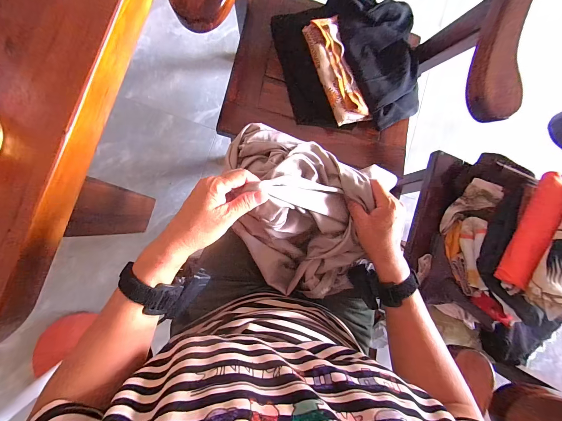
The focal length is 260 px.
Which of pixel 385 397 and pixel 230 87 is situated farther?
pixel 230 87

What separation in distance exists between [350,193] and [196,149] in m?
0.80

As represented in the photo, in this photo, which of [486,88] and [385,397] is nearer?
[385,397]

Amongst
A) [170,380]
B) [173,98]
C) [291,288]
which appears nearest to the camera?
[170,380]

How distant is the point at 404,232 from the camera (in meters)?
0.72

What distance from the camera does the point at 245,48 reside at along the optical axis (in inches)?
25.76

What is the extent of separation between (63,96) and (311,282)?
0.41 metres

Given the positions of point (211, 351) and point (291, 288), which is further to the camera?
point (291, 288)

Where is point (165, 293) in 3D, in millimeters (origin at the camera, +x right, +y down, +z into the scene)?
(-125, 90, 287)

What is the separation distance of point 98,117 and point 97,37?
0.10 meters

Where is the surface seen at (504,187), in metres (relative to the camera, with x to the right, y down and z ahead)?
(0.516, -0.052, 0.612)

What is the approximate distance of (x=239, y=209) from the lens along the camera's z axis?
0.999 ft

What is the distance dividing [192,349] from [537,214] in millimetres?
639

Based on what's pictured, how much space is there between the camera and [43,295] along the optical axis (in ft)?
2.94

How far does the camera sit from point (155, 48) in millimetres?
1027

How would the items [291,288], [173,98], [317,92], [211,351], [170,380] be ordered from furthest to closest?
[173,98], [317,92], [291,288], [211,351], [170,380]

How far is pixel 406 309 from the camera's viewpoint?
0.37 metres

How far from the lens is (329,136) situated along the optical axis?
25.92 inches

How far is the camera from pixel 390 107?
2.132 ft

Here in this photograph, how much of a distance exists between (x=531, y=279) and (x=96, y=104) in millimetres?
742

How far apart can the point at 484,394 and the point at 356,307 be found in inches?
9.09

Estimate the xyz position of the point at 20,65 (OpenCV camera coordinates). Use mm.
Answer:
(-311, -173, 316)

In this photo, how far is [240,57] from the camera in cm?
65.0
